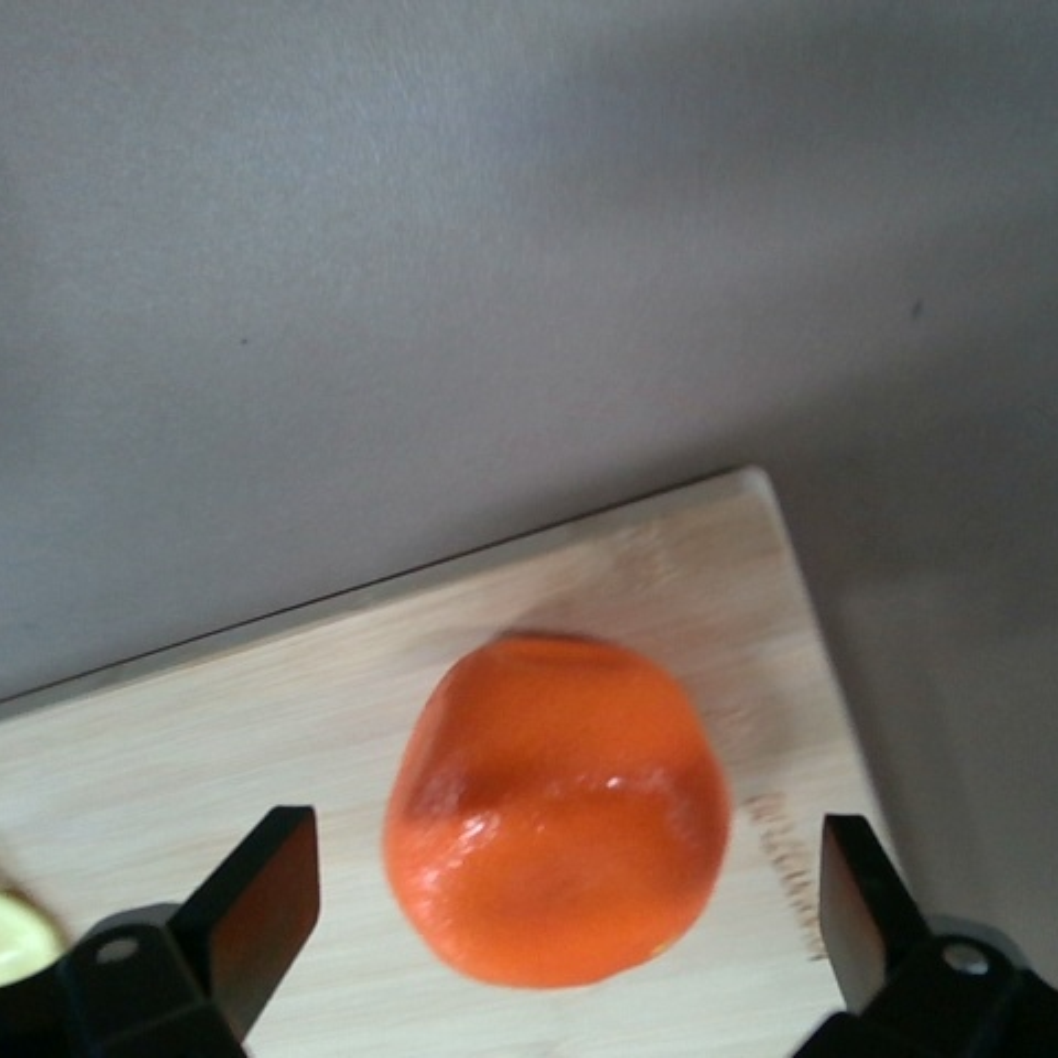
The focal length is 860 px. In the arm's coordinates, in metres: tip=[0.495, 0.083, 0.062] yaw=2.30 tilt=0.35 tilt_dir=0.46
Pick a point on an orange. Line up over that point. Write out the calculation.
Orange: pixel (558, 810)
Spot straight below the gripper: (570, 861)
Offset right in the image ~ -0.002 m
Offset up in the image ~ 0.011 m
Image right, in the arm's axes = (cos(yaw), sin(yaw)) = (cos(2.30), sin(2.30)) = (-0.666, 0.746)
Image up, in the arm's axes = (-sin(yaw), cos(yaw)) = (-0.746, -0.666)
Move = offset right * image right + offset up * image up = -0.002 * (-0.666, 0.746) + 0.011 * (-0.746, -0.666) = (-0.007, -0.009) m
Goal = tip + move = (0.495, 0.083) + (-0.007, -0.009) = (0.488, 0.074) m
Length of the move = sqrt((-0.007)**2 + (-0.009)**2) = 0.011 m
Already lined up (within 0.02 m)? 0.011 < 0.02, so yes
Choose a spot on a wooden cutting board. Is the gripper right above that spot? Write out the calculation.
Wooden cutting board: pixel (243, 739)
Spot straight below the gripper: (570, 861)
Offset right in the image ~ -0.098 m
Offset up in the image ~ -0.018 m (measured parallel to the ground, though from here the point appears above the landing spot)
Image right, in the arm's axes = (cos(yaw), sin(yaw)) = (cos(2.30), sin(2.30)) = (-0.666, 0.746)
Image up, in the arm's axes = (-sin(yaw), cos(yaw)) = (-0.746, -0.666)
Move = offset right * image right + offset up * image up = -0.098 * (-0.666, 0.746) + (-0.018) * (-0.746, -0.666) = (0.079, -0.061) m
Goal = tip + move = (0.495, 0.083) + (0.079, -0.061) = (0.574, 0.022) m
Length of the move = sqrt(0.079**2 + (-0.061)**2) = 0.100 m
Lined up (within 0.02 m)? 0.100 >= 0.02, so no
